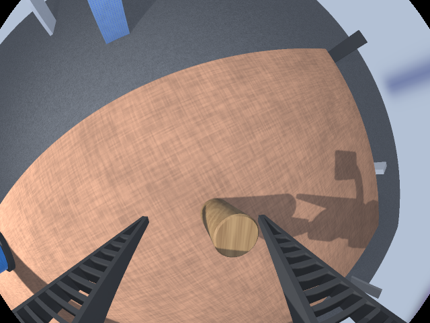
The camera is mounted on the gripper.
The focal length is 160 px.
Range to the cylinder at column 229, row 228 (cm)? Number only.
9.8

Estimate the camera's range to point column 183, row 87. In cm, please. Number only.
16.8

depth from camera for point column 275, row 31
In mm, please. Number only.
1209

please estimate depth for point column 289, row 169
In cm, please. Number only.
19.2

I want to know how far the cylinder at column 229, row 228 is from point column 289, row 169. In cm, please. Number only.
13.3

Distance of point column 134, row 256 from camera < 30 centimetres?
yep

